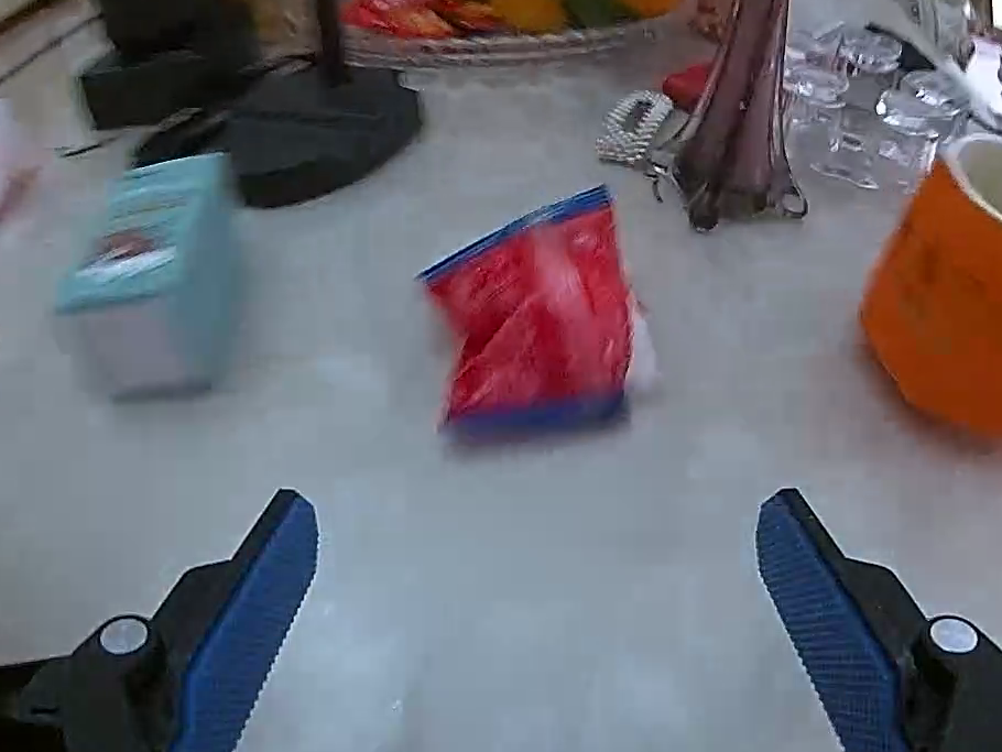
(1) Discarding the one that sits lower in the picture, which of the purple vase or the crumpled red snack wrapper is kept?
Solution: the purple vase
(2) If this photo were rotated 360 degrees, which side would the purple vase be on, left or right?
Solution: right
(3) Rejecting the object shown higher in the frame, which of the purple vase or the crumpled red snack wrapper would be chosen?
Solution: the crumpled red snack wrapper
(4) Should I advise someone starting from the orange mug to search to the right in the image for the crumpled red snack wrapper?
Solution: no
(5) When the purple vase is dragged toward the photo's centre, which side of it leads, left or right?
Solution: left
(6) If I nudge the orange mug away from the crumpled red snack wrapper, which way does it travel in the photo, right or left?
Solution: right
